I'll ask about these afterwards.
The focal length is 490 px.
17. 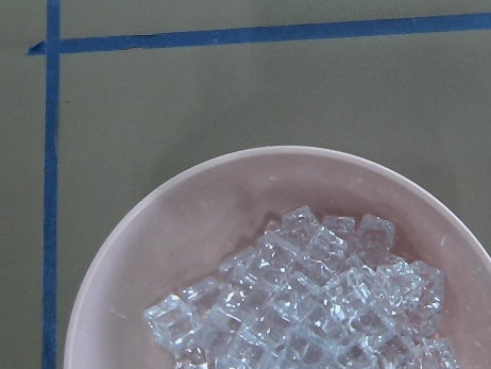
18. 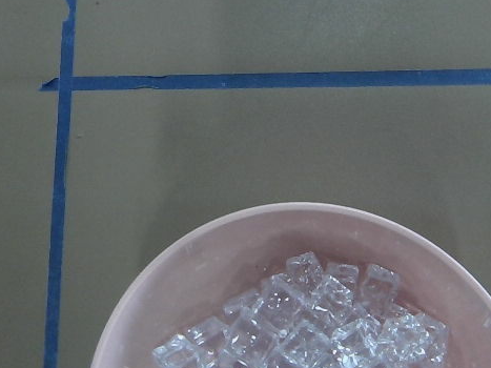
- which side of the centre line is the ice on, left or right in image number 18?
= right
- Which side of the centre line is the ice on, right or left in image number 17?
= left
